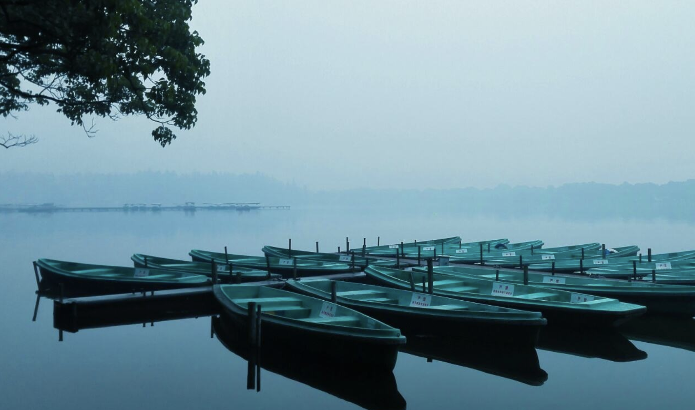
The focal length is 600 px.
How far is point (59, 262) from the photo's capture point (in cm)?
2189

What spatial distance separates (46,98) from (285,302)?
6871 millimetres

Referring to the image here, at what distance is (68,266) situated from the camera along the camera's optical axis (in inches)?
853

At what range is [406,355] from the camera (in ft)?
45.0

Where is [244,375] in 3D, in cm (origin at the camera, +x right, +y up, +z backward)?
(-225, -373, -1318)

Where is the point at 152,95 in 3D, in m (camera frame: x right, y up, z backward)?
(-3.28, 1.84, -10.12)

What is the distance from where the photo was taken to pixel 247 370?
511 inches

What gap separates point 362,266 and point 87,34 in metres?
14.4

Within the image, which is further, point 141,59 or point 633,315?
point 633,315

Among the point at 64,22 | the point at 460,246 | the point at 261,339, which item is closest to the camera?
the point at 64,22

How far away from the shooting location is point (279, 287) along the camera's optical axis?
17078mm

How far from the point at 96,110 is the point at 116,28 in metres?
5.70

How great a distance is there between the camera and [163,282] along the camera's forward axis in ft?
59.3

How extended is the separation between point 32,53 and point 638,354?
14315 millimetres

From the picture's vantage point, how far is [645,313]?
54.6 ft

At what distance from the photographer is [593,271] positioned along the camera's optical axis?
66.0 feet

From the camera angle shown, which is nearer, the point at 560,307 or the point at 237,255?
the point at 560,307

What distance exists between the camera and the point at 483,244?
30859mm

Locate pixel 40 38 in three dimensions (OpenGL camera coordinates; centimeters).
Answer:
(-495, 269, -970)

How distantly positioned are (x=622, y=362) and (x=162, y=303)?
1123cm

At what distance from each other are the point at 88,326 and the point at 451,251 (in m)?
17.1

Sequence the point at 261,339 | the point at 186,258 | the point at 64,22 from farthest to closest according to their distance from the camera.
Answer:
the point at 186,258 → the point at 261,339 → the point at 64,22

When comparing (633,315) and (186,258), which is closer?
(633,315)
